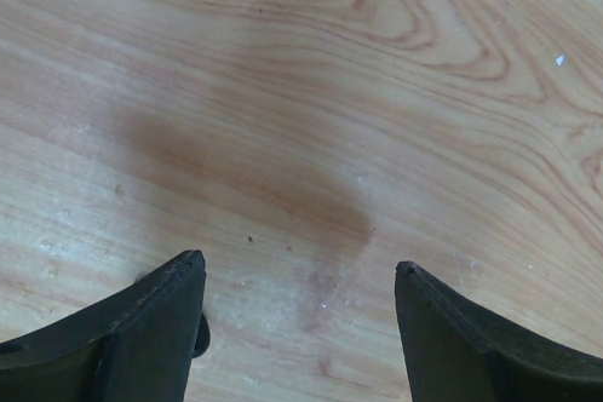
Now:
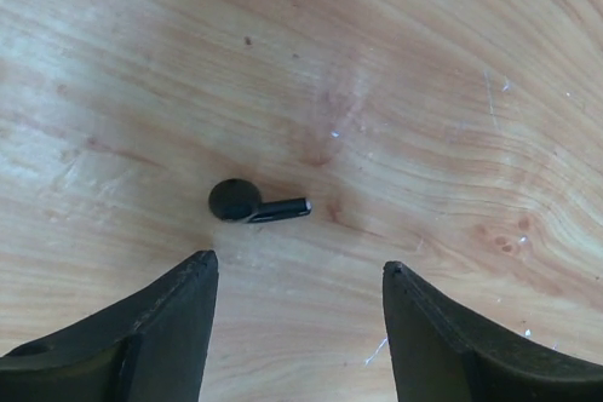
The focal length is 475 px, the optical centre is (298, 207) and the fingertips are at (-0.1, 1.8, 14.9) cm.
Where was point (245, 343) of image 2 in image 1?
out of view
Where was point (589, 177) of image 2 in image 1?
[559, 332]
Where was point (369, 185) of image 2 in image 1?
[355, 345]
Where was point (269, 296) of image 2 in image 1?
out of view
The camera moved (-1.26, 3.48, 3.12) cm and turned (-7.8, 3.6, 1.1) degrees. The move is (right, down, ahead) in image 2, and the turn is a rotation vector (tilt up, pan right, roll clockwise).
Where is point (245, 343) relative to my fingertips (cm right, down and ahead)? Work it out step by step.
In image 1: out of view, so can't triangulate
Depth ≈ 17.3 cm
Right of the camera = (x − centre x) × depth ÷ focal length = (245 − 298) × 17.3 ÷ 475 = -1.9 cm
Down from the camera = (y − centre y) × depth ÷ focal length = (343 − 207) × 17.3 ÷ 475 = 5.0 cm
From the fingertips = (right, down, depth) − fingertips = (-1.9, 5.0, 17.3) − (-0.1, 1.8, 14.9) = (-1.8, 3.2, 2.4) cm
Between the fingers? no
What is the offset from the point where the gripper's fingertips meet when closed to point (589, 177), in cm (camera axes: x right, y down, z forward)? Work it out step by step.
In image 1: (559, 332)
Lens distortion: small
Without the rotation = (559, 332) rotated by (7.8, -3.6, -1.1) degrees = (517, 258)
Shift in y = 258 − 177 = 81 px
Pixels from centre = 258 − 207 = 51 px
Depth = (focal length × move down − pixels from centre × move ahead) ÷ shift = (475 × 3.48 − 51 × 3.12) ÷ 81 = (1653 − 159.12) ÷ 81 = 1493.88 ÷ 81 = 18.4 cm
Right of the camera = (x − centre x) × depth ÷ focal length = (589 − 298) × 18.4 ÷ 475 = 11.3 cm
Down from the camera = (y − centre y) × depth ÷ focal length = (177 − 207) × 18.4 ÷ 475 = -1.2 cm
From the fingertips = (right, down, depth) − fingertips = (11.3, -1.2, 18.4) − (-0.1, 1.8, 14.9) = (11.4, -3.0, 3.5) cm
Between the fingers? no
